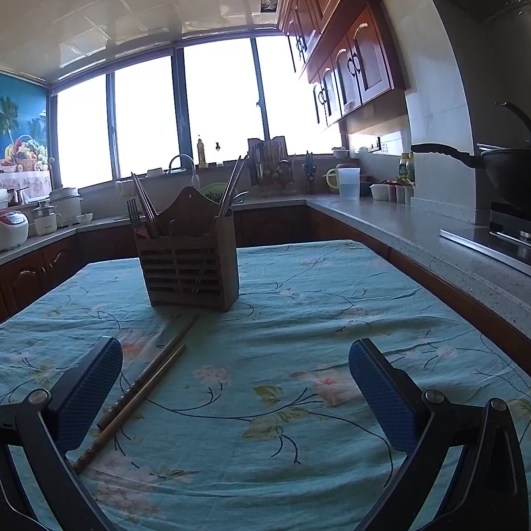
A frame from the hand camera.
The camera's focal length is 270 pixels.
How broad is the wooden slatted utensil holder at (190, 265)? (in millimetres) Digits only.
148
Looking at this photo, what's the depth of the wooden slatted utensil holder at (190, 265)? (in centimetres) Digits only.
37.2
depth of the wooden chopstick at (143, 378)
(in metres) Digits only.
0.238
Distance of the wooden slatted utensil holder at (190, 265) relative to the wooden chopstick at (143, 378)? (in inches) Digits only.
6.9
